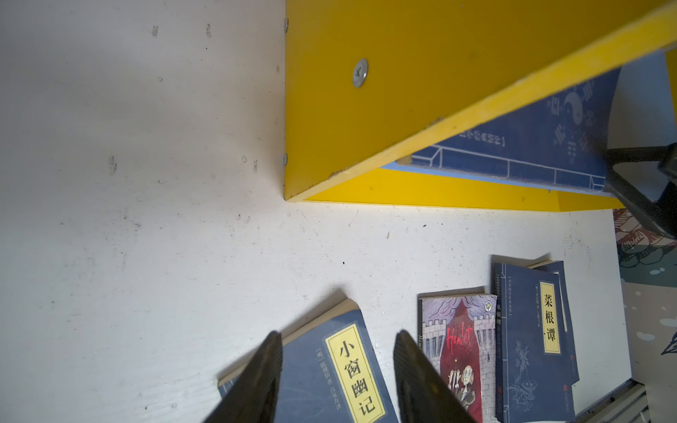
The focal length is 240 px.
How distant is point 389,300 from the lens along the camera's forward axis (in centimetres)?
26.5

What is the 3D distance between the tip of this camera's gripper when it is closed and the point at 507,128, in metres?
0.13

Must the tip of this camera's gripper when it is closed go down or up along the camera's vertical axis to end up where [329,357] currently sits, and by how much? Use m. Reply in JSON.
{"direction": "down", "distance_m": 0.076}

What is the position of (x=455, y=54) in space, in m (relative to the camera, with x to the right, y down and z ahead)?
(0.031, -0.037, 0.061)

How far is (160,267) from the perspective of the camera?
17.8cm

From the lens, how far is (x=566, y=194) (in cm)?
42.3

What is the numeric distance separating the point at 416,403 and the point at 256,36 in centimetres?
27.9

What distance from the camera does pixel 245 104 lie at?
8.55 inches

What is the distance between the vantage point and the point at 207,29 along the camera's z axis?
20.9 cm

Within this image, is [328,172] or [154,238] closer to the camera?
[328,172]

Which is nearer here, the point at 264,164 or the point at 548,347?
the point at 264,164

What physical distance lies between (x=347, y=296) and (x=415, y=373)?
178 millimetres

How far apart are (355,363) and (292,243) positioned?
120mm

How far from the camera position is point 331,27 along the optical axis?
136mm

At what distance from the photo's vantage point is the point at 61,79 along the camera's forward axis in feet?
0.54

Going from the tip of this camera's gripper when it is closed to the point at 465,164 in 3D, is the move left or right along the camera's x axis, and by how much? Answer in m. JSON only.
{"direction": "right", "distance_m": 0.060}

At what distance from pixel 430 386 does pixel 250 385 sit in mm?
50

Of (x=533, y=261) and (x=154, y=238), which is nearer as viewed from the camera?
(x=154, y=238)

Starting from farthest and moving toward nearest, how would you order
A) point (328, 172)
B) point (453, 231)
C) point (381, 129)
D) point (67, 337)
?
point (453, 231) → point (67, 337) → point (328, 172) → point (381, 129)

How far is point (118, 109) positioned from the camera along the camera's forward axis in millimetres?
177

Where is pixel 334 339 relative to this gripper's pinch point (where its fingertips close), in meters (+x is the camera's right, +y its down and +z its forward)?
(-0.001, 0.062, 0.121)

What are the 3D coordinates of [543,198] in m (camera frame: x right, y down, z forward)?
(0.356, -0.012, 0.411)

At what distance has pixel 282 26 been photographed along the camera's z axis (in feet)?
0.79

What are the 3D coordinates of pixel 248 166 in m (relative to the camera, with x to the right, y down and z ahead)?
(-0.079, -0.034, 0.213)

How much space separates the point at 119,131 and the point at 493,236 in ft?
1.47

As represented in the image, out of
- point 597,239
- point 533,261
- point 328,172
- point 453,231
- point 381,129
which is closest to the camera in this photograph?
point 381,129

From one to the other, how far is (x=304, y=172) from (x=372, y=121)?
87 millimetres
